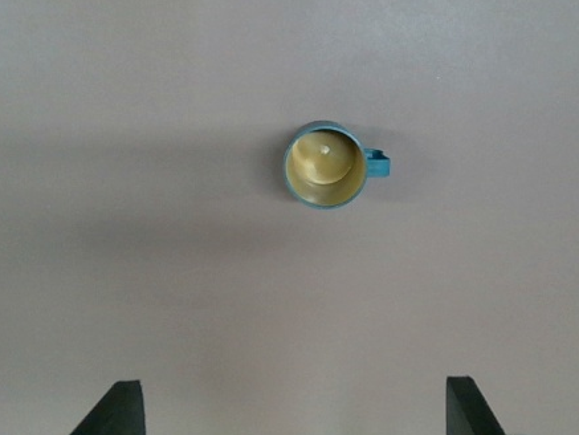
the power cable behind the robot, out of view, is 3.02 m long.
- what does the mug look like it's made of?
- it looks like it's made of glazed ceramic, though it could be enamel or plastic.
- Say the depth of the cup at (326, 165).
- Roughly 57.2 centimetres
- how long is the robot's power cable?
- the power cable is 3.02 m long.
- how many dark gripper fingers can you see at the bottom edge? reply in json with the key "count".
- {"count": 2}
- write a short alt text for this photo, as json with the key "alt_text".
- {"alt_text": "a blue mug with a yellowish inside on a plain pale surface, seen from above between two dark gripper fingers"}
